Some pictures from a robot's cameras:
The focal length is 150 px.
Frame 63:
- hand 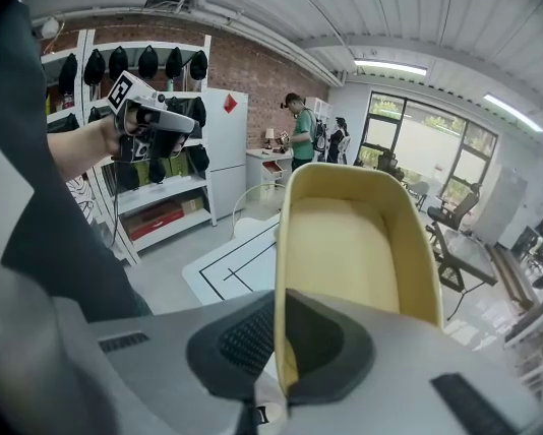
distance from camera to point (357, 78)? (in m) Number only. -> 2.64
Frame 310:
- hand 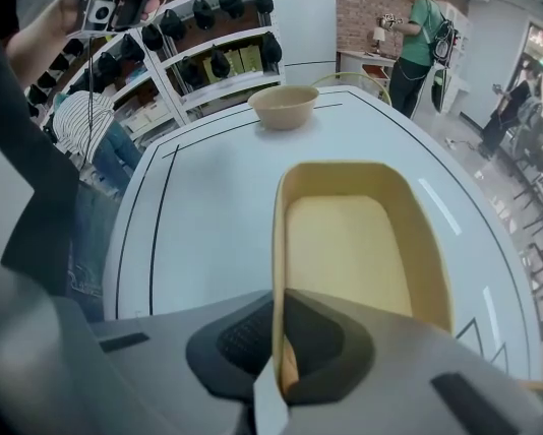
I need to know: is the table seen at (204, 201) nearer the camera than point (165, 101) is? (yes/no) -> Yes
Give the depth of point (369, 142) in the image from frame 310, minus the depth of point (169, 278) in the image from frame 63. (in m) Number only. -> -1.03
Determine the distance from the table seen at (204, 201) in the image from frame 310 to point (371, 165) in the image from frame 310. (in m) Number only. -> 0.19
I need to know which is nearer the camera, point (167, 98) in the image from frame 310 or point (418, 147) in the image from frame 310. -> point (418, 147) in the image from frame 310
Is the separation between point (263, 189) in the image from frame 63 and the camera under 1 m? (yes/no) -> No
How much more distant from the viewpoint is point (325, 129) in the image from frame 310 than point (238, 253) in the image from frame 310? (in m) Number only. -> 0.07
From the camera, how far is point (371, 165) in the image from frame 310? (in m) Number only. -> 0.11
